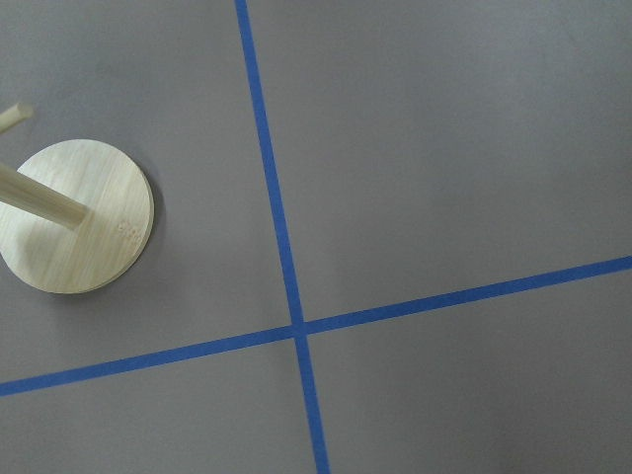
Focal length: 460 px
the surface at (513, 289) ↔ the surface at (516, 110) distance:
15.3 centimeters
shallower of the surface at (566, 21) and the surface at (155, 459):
the surface at (155, 459)
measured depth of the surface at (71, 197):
37.3 centimeters
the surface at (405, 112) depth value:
39.3 centimeters
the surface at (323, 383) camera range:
35.6 centimeters
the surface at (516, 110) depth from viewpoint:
39.1 centimeters
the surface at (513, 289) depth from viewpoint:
36.5 centimeters
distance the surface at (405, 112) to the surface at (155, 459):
34.3 centimeters
